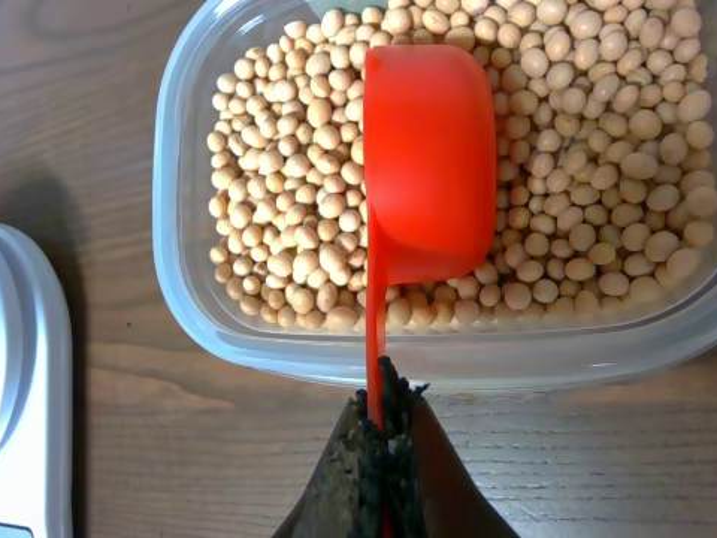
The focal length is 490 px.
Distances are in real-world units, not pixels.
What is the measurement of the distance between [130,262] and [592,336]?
233mm

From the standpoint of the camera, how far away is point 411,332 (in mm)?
131

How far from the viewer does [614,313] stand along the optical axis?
0.384 ft

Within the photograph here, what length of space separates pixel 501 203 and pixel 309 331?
0.208 feet

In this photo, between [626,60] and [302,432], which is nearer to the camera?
[626,60]

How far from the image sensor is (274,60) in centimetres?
15.4

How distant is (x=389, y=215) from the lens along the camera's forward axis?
0.351 feet

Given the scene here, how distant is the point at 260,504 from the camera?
21.2 cm

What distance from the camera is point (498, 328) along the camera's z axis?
0.128 meters

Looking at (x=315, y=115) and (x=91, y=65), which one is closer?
(x=315, y=115)

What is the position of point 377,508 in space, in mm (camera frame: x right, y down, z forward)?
(2, 30, 61)

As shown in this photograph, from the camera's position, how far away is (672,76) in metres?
0.111

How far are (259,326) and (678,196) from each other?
0.377 ft

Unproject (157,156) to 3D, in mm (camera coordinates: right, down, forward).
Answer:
(-62, -35, 151)

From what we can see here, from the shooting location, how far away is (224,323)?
0.468 ft

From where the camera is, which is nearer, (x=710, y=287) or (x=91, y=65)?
(x=710, y=287)
